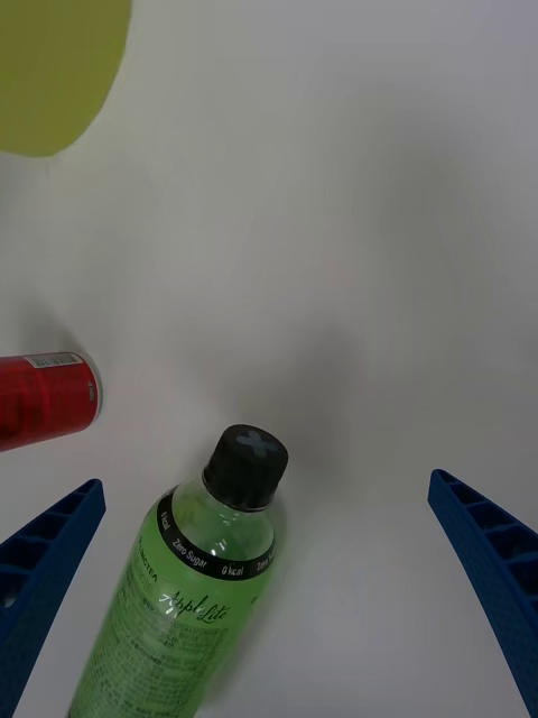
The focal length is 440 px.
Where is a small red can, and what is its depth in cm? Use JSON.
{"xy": [46, 398], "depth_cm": 24.3}
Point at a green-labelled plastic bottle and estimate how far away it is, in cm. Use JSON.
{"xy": [191, 583], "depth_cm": 17.0}
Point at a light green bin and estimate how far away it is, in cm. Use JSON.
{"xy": [55, 67], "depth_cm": 22.1}
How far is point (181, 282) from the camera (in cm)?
23.8
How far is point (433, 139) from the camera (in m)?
0.169
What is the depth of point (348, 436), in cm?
19.5
